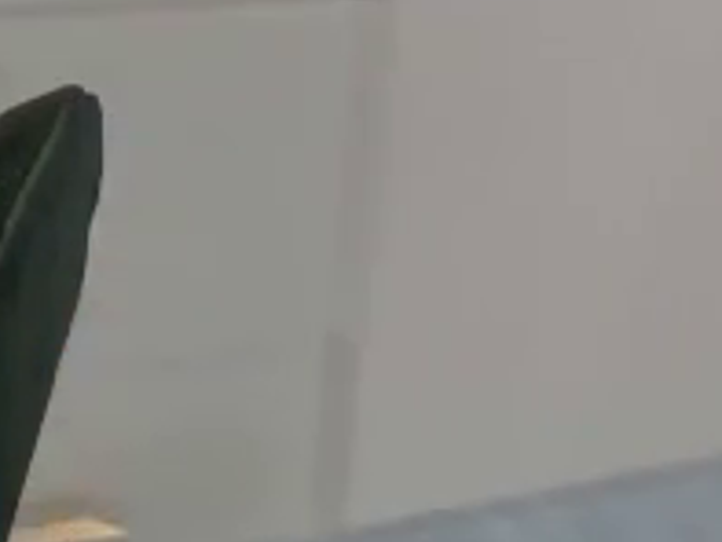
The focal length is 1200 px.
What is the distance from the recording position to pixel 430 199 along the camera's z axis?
0.652m

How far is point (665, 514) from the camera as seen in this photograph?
1.046 metres

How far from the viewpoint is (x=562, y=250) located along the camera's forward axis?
718mm

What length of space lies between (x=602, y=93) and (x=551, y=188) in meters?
0.071

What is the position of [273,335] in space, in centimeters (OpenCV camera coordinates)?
(-4.9, 3.6, 70.2)

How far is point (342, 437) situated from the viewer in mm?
807

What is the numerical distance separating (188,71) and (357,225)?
0.145 meters

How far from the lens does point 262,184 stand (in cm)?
61.0

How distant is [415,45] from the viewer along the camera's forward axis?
569 millimetres

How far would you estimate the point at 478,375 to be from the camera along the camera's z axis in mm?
795

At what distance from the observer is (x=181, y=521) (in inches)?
32.46

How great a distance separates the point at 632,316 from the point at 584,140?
0.602 feet

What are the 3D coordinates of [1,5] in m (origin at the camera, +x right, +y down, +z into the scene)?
(-0.145, -0.109, 0.494)

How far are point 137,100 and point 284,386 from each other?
25.1cm

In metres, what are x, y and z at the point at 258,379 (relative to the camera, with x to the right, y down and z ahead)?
(-0.059, 0.063, 0.730)

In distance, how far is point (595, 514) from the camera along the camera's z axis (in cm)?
104.2
